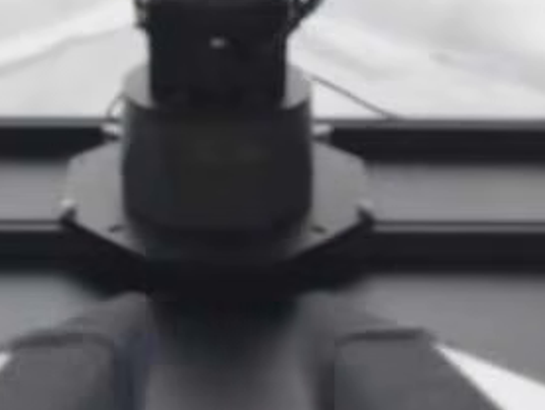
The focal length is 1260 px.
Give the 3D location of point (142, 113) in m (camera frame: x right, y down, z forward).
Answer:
(-0.072, -0.050, 0.694)

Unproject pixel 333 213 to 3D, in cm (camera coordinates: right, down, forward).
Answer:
(3.6, 0.5, 75.2)

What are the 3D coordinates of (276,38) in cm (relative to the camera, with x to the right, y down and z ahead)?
(0.2, -8.7, 66.3)

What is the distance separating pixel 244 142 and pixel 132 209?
0.087 m

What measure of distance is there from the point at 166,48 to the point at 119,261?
0.129 metres

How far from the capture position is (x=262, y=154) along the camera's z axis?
69.8 centimetres

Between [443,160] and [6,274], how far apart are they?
1.081 feet

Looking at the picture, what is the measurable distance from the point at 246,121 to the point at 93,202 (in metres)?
0.123

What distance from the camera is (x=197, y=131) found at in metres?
0.685

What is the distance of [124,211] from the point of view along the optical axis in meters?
0.743

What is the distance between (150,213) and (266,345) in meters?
0.108

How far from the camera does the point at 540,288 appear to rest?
2.428 feet

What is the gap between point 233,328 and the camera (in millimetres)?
688

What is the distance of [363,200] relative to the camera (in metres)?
0.772

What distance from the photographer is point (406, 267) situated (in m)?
0.756

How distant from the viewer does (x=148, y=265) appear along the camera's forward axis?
2.305ft

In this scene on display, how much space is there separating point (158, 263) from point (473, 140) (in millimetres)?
305

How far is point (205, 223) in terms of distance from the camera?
28.01 inches
